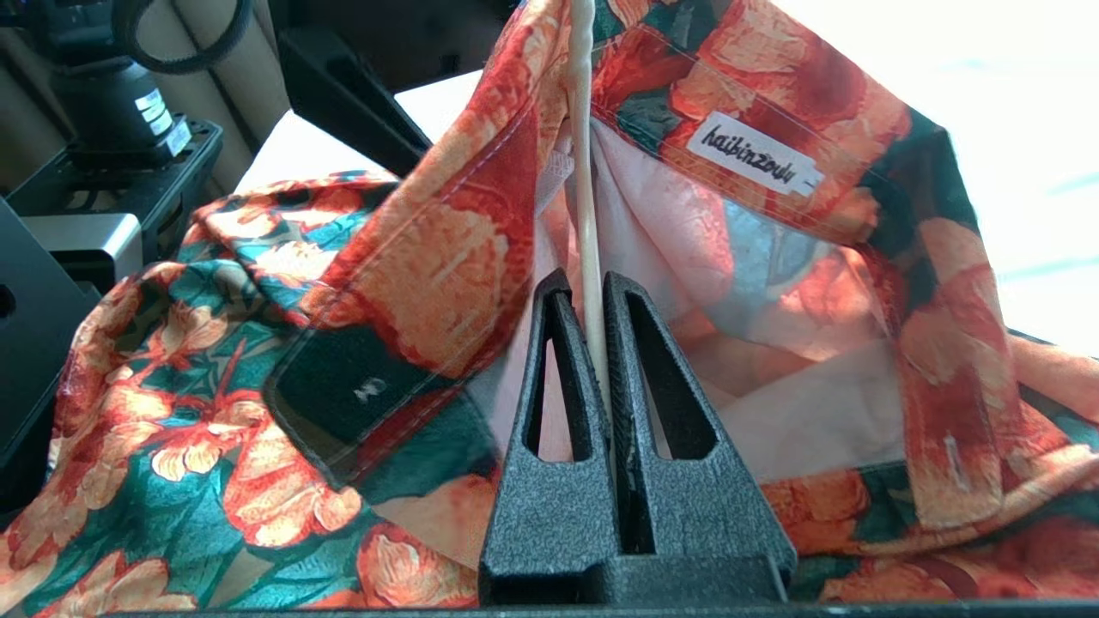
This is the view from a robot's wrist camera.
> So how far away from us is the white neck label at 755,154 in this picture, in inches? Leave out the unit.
6.5
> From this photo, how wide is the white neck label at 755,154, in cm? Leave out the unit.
1.3
